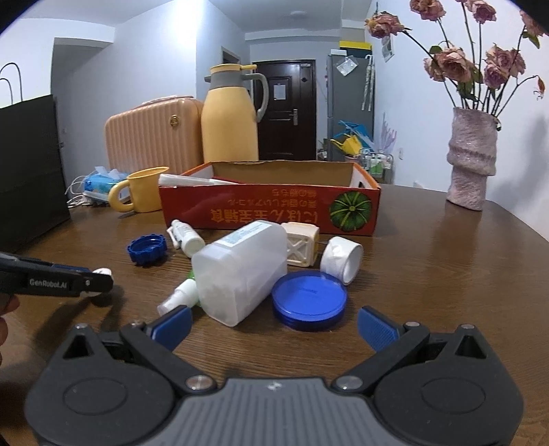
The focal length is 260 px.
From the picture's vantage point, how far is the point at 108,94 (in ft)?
8.07

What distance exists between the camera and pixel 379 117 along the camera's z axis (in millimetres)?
2312

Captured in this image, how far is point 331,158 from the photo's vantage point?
2971 mm

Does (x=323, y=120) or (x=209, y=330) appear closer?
(x=209, y=330)

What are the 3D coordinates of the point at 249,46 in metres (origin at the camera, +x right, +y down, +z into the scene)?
(-0.487, -3.830, 3.721)

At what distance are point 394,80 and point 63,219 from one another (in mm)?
2343

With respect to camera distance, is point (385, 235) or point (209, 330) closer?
point (209, 330)

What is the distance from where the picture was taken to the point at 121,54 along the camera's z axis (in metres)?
2.17

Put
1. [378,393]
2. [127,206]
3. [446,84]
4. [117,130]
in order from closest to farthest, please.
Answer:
[378,393]
[127,206]
[117,130]
[446,84]

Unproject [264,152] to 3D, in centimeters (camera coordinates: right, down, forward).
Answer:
(-21.0, -183.3, 469.1)

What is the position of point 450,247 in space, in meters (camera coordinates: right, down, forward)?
(0.262, -0.001, 0.319)

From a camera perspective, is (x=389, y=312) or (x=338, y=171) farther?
(x=338, y=171)

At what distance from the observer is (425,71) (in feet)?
3.33

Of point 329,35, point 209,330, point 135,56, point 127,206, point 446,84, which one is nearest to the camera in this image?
point 209,330

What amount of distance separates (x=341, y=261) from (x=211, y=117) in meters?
0.49

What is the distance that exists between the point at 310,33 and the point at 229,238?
15.957ft

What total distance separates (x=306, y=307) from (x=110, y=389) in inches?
6.87

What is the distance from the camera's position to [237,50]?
3.27 metres

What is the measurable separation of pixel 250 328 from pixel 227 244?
0.07m

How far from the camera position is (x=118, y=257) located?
314 mm

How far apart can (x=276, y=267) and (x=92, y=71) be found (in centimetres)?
425.6

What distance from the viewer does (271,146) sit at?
4611 mm

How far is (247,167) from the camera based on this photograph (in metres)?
0.55
